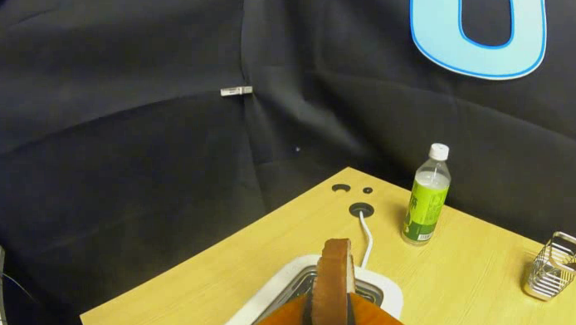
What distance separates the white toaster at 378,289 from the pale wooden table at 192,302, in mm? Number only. 331
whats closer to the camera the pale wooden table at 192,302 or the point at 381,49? pale wooden table at 192,302
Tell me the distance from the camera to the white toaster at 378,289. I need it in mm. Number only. 207
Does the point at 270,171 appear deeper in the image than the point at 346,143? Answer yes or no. Yes.
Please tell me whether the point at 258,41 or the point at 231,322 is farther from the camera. point at 258,41
